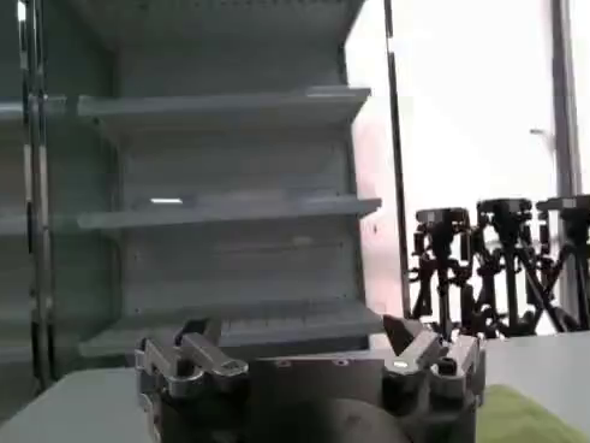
Please tell me the depth of the spot at pixel (358,204) as seen from the camera. Measure in m. -> approx. 1.19 m
Can you estimate how far the spot at pixel (224,153) is from the spot at pixel (89,289) (m)? -> approx. 0.69 m
Which is the more distant of the spot at pixel (224,153) and the spot at pixel (484,420)? -> the spot at pixel (224,153)
Need depth of the spot at pixel (410,151) from the camera. Measure in m. -> approx. 1.79 m
The spot at pixel (85,252) is less than 2 m from camera, true? (Y/N) -> Y
Where along the depth axis is the spot at pixel (89,289), counting from the camera (m)? -> approx. 1.21 m
In this picture, how far from the camera is the spot at pixel (281,282) (m)? -> approx. 1.51 m
